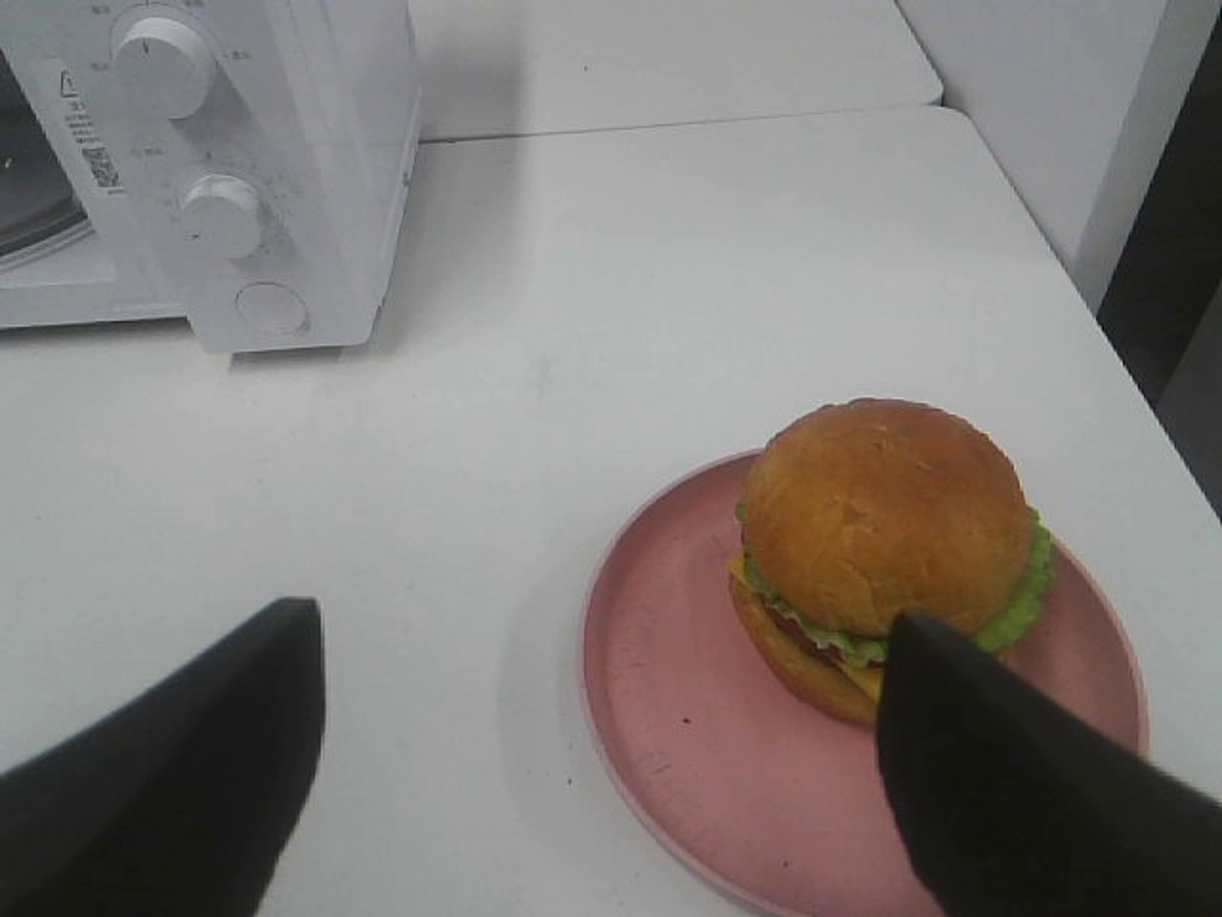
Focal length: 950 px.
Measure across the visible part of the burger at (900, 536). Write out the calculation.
Physical size ≈ 11.6 cm
Edge pixels: (743, 622), (1015, 474)
Apparent size = √((1015 - 743)² + (622 - 474)²) = 310 px
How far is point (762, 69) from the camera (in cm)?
70.6
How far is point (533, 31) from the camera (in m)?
0.772
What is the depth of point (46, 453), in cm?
50.7
